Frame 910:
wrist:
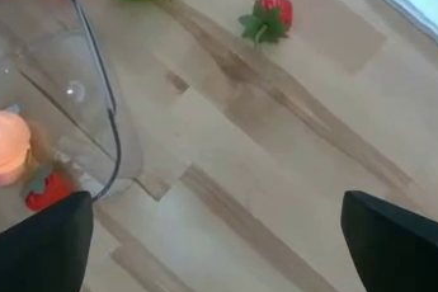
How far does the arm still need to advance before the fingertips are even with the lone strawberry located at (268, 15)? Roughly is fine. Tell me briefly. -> Estimated 23 cm.
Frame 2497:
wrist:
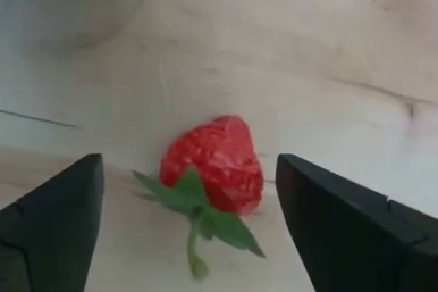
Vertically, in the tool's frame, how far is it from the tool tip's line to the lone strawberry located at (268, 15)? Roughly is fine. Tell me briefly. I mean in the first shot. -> Roughly 3 cm up.
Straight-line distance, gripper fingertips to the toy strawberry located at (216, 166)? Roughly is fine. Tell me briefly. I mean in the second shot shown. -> 1 cm, roughly.
